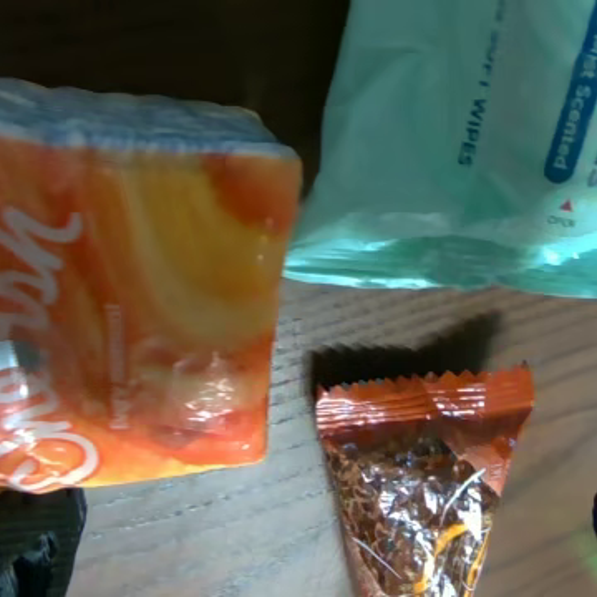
I'd like to know the vertical offset, gripper frame, from my fingers' line to the packet located at (536, 118). Answer in meters.

Up: 0.062 meters

Which way is the packet located at (536, 118) from the gripper, left or right?

Right

From the camera, how far is the packet located at (536, 118)? Answer in meters.

Around 0.077 meters

